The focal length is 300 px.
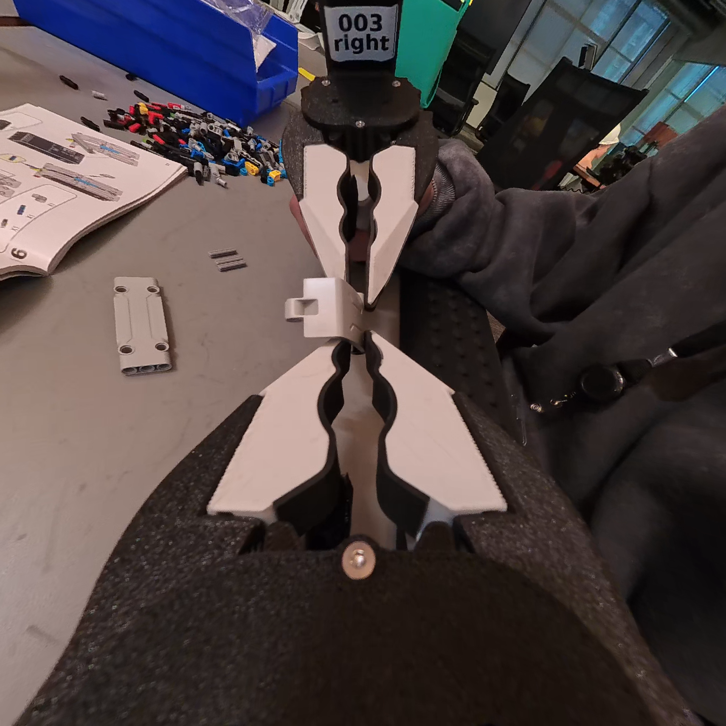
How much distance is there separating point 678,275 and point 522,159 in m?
1.231

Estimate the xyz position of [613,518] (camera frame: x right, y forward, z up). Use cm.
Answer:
(15.6, 19.0, -9.7)

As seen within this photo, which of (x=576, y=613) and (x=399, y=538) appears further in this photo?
(x=399, y=538)

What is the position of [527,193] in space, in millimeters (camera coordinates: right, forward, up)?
(169, 312, 174)

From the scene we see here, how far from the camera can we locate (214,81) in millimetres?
382

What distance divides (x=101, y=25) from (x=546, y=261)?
578 millimetres

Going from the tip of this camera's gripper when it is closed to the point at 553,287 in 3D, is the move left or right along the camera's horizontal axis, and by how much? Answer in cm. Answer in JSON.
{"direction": "right", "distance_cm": 19.5}

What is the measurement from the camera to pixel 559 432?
0.250 m

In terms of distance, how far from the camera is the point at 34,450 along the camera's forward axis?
0.438 ft

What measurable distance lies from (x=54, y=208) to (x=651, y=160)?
463mm

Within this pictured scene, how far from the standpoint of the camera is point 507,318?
0.332m

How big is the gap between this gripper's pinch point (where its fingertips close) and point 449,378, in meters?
0.113

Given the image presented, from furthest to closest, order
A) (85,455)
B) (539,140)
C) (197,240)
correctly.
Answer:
1. (539,140)
2. (197,240)
3. (85,455)

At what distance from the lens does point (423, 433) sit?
0.081m

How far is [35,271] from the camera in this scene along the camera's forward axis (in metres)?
0.175

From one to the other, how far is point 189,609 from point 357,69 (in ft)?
0.871

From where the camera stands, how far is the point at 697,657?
14.4cm

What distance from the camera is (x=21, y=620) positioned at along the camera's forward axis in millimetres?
105

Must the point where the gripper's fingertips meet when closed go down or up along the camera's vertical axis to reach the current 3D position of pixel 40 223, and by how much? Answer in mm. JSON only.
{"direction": "up", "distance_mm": 73}

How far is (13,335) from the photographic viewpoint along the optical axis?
15.8cm

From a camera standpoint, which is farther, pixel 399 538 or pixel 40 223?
pixel 40 223

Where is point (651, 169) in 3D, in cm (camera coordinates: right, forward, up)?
(24.5, 25.9, 16.4)

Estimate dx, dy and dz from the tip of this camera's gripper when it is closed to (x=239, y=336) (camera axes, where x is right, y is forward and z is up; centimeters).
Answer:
(-8.6, 6.0, 0.4)

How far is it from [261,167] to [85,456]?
0.350 metres

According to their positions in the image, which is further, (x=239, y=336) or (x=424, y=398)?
(x=239, y=336)

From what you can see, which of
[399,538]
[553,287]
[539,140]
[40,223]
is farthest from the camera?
[539,140]

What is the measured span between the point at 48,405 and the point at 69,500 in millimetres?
49
